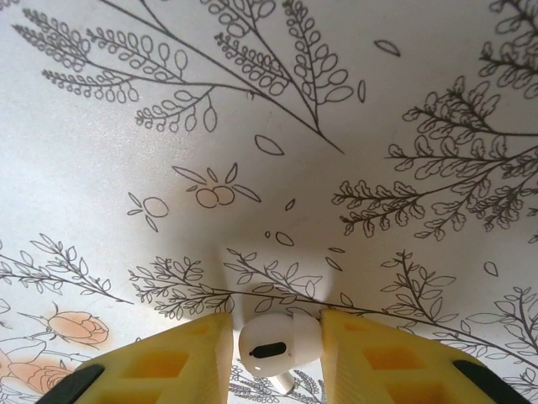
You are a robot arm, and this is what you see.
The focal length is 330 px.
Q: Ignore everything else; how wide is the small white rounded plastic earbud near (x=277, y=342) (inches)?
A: 0.7 inches
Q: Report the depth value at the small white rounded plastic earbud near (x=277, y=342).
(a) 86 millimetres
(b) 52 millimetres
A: a
